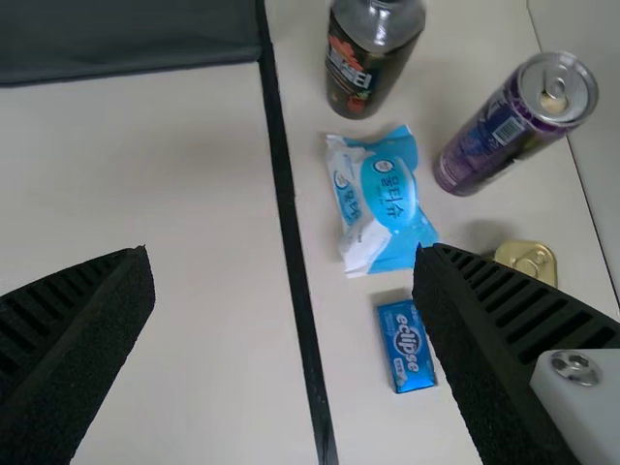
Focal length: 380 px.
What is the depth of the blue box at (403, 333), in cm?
32.4
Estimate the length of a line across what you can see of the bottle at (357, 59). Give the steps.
Actual size: about 7.1 cm
Edge pixels: (325, 59), (407, 59)
Size in pixels = 407 - 325 = 82 px
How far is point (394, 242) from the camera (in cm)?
32.0
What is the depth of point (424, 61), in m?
0.418
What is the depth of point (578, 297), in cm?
37.4
